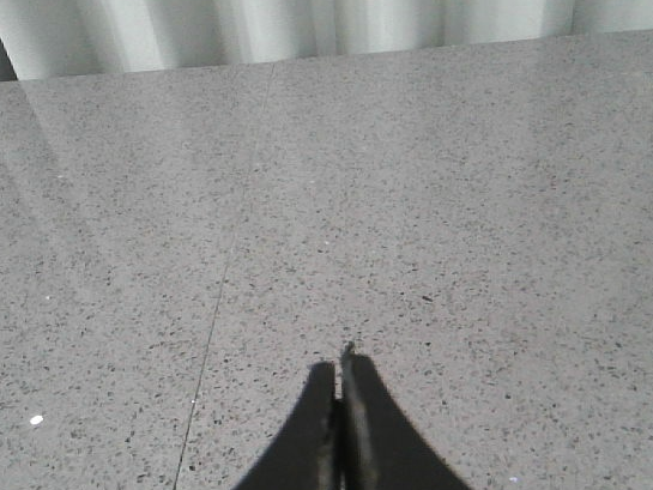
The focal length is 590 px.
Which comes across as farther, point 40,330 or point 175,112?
point 175,112

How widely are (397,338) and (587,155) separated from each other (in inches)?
8.97

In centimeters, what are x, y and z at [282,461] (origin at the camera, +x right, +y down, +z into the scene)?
(-0.6, 2.9, 7.8)

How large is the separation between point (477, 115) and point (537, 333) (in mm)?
243

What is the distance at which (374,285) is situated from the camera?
354 mm

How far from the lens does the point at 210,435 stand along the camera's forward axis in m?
0.287

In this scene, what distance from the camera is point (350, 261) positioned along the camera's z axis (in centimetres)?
37.3

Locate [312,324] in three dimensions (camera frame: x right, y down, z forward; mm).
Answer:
(-8, 45, 335)

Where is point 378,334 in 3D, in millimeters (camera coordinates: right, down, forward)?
(28, 49, 325)

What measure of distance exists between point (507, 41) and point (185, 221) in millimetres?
402

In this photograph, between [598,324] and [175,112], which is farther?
[175,112]

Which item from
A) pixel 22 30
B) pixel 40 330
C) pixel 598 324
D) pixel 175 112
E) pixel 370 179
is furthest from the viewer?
pixel 22 30

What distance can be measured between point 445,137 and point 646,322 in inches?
8.73

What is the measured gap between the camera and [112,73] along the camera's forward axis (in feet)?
2.101

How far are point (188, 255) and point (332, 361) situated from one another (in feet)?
0.442

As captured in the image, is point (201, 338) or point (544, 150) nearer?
point (201, 338)

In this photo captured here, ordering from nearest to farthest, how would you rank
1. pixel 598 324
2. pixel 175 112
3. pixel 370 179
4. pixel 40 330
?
pixel 598 324 → pixel 40 330 → pixel 370 179 → pixel 175 112

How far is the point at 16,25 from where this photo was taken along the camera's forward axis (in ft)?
1.985

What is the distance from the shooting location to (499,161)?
444 mm

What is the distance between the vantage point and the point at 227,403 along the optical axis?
30.0 centimetres

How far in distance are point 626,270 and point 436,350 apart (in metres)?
0.128

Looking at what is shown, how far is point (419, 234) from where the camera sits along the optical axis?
38.7 cm

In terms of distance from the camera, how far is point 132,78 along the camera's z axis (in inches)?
24.69
